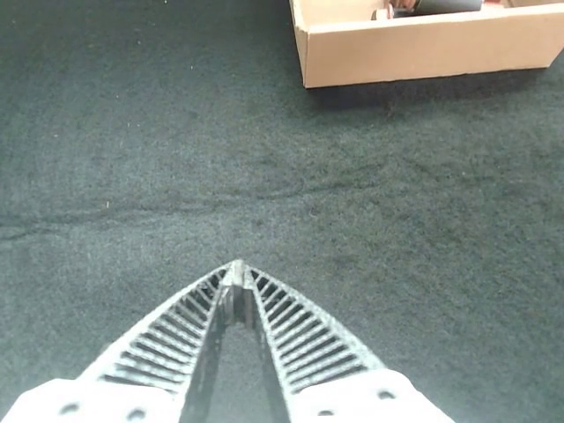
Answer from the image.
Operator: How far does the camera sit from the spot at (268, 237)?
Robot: Looks like 7.1 in.
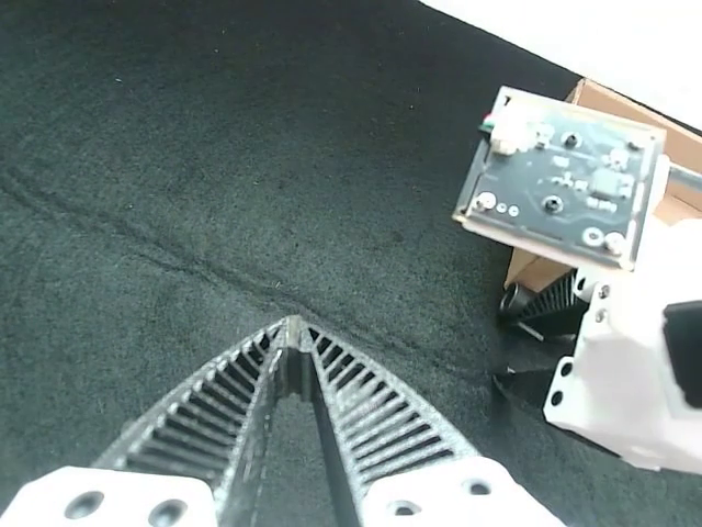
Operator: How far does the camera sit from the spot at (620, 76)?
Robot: Looks like 15.6 in.
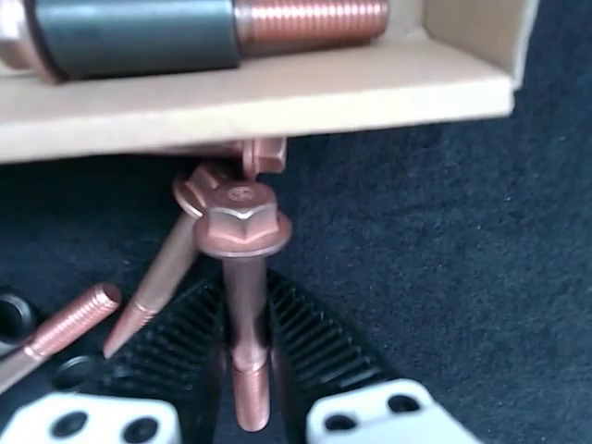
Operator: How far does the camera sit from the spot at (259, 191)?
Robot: Looks like 4.0 in.
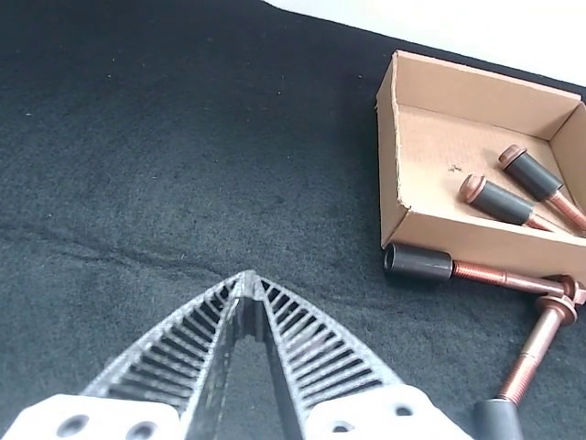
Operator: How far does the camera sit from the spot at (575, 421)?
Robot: Looks like 7.4 in.
